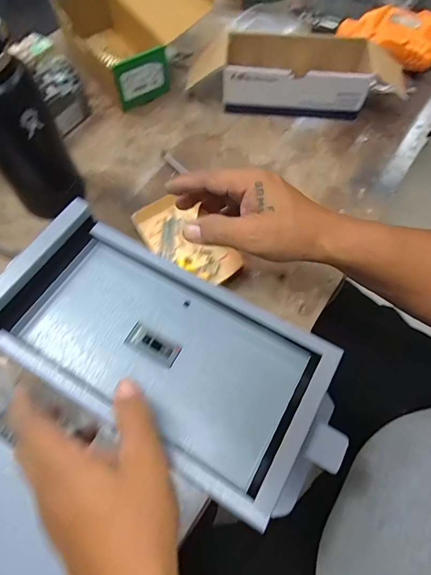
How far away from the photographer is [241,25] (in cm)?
72.6

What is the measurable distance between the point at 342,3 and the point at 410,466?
783 millimetres

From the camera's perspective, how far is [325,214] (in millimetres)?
326

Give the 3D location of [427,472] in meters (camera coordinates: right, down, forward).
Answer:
(0.161, 0.140, 0.289)

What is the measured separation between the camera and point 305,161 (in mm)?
545

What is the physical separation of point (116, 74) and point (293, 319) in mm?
451

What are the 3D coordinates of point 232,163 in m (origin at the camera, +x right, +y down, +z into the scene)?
(0.025, -0.189, 0.545)

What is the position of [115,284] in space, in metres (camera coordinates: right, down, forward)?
(-0.103, -0.004, 0.376)

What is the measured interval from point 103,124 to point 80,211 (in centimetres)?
28.6

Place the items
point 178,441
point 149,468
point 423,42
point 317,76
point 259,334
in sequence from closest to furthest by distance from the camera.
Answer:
1. point 149,468
2. point 178,441
3. point 259,334
4. point 317,76
5. point 423,42

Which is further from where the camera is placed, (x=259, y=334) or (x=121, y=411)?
(x=259, y=334)

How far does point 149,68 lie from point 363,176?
1.214ft

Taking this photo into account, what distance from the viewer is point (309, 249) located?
1.047 feet

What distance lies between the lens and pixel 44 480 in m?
0.247

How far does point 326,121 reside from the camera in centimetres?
59.2

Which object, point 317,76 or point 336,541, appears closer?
point 336,541

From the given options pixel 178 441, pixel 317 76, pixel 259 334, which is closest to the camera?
pixel 178 441

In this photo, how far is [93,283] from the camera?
1.237ft

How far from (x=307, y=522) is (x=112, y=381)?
0.338m

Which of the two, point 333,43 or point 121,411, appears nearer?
point 121,411

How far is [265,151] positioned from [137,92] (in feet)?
0.764

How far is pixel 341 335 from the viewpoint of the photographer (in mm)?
555

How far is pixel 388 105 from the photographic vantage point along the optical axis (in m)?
0.605
